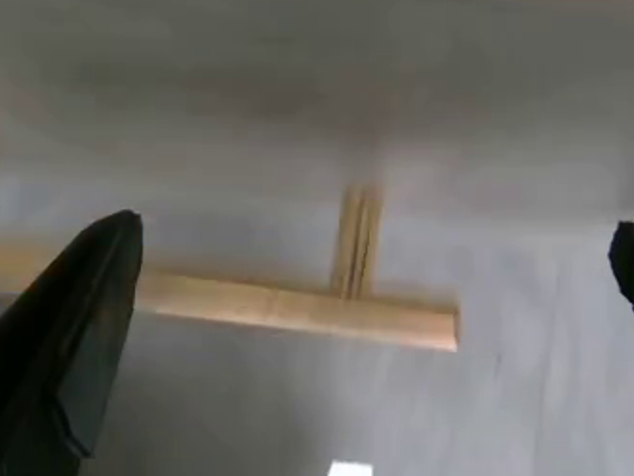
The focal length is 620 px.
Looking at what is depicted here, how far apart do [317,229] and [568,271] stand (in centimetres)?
24.4

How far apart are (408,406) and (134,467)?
25.9 cm

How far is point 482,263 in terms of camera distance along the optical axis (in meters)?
0.587

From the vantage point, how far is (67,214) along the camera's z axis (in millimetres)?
583

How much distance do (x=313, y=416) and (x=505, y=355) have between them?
19.2cm

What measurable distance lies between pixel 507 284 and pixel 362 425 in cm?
19.1

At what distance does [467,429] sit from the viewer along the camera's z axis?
586mm

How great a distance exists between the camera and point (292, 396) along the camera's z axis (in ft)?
1.903

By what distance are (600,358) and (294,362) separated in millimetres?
296

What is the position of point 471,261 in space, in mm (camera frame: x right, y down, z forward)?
(146, 22, 587)

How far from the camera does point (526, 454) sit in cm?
58.8

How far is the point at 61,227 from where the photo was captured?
1.897 feet

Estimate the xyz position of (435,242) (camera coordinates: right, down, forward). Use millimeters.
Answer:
(111, 4, 586)

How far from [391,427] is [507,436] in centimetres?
11.3

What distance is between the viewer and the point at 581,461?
23.22 inches

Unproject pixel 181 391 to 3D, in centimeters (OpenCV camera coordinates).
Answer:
(-12.4, 14.1, 57.6)

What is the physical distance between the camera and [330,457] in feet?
1.902

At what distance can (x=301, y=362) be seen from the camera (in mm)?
581
